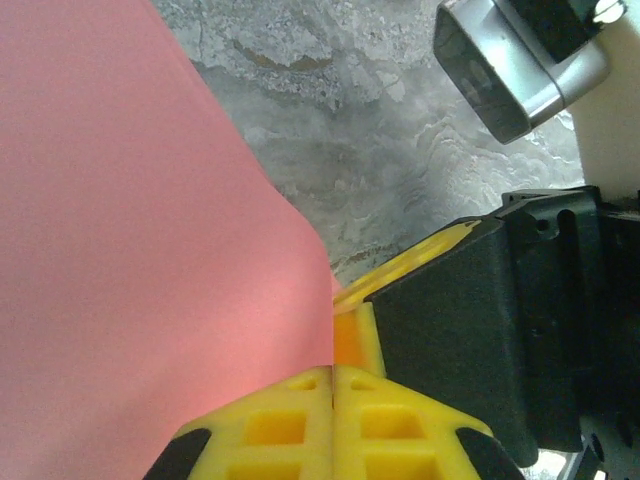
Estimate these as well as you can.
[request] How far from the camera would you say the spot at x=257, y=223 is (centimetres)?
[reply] about 12.3 cm
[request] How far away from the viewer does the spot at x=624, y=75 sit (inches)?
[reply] about 3.5 in
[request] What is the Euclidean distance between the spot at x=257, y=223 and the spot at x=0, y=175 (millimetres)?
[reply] about 64 mm
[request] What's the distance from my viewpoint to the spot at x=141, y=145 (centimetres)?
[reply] about 10.5 cm
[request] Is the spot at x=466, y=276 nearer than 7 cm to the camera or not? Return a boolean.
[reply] false
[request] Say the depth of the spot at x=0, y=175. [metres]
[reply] about 0.087 m
